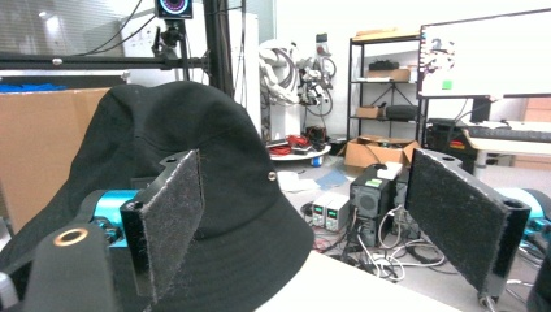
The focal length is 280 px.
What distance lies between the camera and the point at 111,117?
0.875 ft

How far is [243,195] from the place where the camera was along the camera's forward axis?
0.27 m

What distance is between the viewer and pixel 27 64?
784 millimetres

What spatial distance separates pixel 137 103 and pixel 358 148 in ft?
7.66

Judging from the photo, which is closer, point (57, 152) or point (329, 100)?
point (57, 152)

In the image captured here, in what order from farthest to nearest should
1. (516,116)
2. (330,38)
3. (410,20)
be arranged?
(330,38)
(410,20)
(516,116)

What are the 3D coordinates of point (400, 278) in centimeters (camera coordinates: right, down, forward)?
(57.5, 55.7, 127.7)

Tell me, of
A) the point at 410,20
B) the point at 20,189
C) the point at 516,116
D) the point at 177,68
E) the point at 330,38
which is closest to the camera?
the point at 177,68

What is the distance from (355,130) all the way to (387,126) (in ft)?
1.21

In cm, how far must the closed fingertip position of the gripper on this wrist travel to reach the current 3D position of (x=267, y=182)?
17.5

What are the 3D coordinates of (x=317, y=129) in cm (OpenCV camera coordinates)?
(48.1, -30.5, 316.2)

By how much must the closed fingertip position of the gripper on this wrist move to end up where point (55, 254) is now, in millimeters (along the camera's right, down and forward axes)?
(-53, 11, -57)

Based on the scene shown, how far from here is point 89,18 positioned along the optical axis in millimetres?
1999

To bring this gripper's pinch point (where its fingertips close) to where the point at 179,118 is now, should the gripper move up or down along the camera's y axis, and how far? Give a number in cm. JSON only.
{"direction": "up", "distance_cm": 4.2}

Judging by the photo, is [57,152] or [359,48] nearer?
[57,152]

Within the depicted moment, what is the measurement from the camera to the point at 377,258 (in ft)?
4.66

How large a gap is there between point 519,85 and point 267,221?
1472 millimetres

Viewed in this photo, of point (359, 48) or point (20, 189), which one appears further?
point (359, 48)

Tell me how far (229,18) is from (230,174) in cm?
122.9

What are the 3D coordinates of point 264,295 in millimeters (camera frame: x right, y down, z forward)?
(-9, 120, 243)

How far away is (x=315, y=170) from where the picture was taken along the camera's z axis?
8.733 feet

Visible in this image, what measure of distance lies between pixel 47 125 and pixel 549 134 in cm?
215.5

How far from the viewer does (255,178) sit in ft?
0.92

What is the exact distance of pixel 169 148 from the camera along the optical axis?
9.77 inches

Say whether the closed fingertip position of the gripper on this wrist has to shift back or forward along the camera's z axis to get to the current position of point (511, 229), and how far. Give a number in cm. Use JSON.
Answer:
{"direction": "back", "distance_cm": 4.8}

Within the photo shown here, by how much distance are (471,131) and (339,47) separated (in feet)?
7.07

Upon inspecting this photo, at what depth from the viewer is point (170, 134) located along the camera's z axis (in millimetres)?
250
